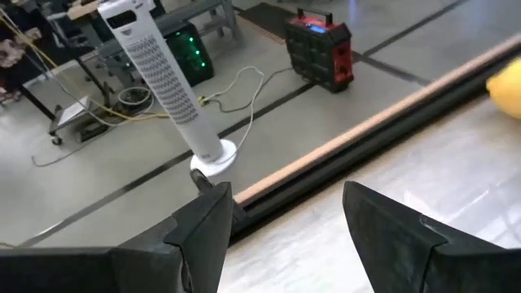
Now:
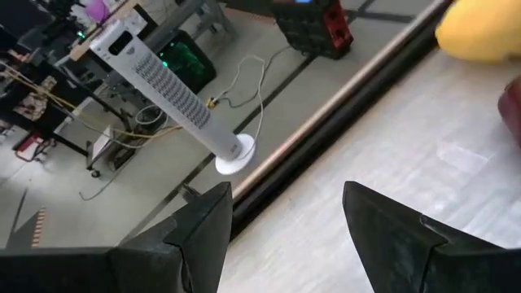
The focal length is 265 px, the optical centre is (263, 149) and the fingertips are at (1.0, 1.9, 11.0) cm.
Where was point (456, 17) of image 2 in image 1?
[517, 74]
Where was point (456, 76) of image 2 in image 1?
[498, 130]
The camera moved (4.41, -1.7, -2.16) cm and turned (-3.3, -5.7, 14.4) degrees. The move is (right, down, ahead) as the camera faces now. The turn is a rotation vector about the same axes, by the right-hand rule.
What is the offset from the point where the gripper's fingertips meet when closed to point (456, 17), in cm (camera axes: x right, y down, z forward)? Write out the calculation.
In image 1: (517, 74)
Lens distortion: small
Without the rotation = (517, 74) rotated by (3.3, 5.7, -14.4) degrees = (547, -25)
Shift in x = 547 - 456 = 91 px
Pixels from centre = 547 - 263 = 284 px
Depth = (focal length * move right - pixels from centre * move ahead) / shift = (265 * 4.41 - 284 * (-2.16)) / 91 = (1168.65 - (-613.44)) / 91 = 1782.09 / 91 = 19.6 cm
Right of the camera: about 14.5 cm
Down from the camera: about -9.9 cm
Offset = (right, down, depth) - fingertips = (14.5, -9.9, 19.6) - (1.0, 1.9, 11.0) = (13.5, -11.8, 8.6) cm
Between the fingers? no
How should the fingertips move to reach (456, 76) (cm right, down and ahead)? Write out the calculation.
In image 1: (498, 130)
Lens distortion: small
Without the rotation = (498, 130) rotated by (3.3, 5.7, -14.4) degrees = (537, 44)
Shift in x = 537 - 456 = 81 px
Pixels from centre = 537 - 263 = 274 px
Depth = (focal length * move right - pixels from centre * move ahead) / shift = (265 * 4.41 - 274 * (-2.16)) / 81 = (1168.65 - (-591.84)) / 81 = 1760.49 / 81 = 21.7 cm
Right of the camera: about 16.1 cm
Down from the camera: about -6.1 cm
Offset = (right, down, depth) - fingertips = (16.1, -6.1, 21.7) - (1.0, 1.9, 11.0) = (15.1, -8.0, 10.7) cm
Between the fingers? no
